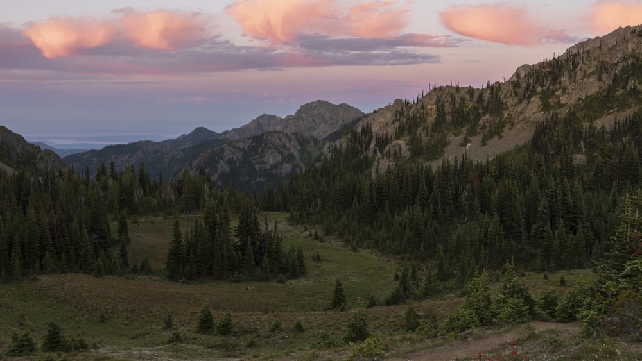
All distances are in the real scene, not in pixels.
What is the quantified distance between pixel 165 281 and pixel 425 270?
51.8 m

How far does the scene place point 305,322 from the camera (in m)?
42.6

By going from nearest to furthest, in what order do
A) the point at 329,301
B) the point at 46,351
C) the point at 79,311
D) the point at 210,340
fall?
the point at 46,351, the point at 210,340, the point at 79,311, the point at 329,301

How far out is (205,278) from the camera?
7469 cm

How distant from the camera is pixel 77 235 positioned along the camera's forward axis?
79625mm

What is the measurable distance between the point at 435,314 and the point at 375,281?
32.3 metres

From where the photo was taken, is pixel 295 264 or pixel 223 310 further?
pixel 295 264

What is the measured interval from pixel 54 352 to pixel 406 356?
27.4 m

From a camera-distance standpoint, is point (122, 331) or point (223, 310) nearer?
point (122, 331)

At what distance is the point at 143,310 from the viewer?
48969mm

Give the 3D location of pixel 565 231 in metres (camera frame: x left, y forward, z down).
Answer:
(-50.09, 76.94, 10.40)

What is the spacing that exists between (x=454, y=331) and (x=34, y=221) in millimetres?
81555

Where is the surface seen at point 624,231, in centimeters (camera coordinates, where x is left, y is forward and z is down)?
(-2367, 2922, 395)

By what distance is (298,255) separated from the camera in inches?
3068

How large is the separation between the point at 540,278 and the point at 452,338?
3723 centimetres

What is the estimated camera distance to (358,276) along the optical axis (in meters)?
74.3

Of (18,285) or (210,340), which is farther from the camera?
(18,285)

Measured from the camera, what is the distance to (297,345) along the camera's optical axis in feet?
116

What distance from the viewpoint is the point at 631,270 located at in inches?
1078

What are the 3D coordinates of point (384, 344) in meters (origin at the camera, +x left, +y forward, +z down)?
(-4.82, 28.30, 12.35)

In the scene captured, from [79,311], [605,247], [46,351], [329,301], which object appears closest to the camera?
[46,351]

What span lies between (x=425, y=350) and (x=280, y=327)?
60.8ft

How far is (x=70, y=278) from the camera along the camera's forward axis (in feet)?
207
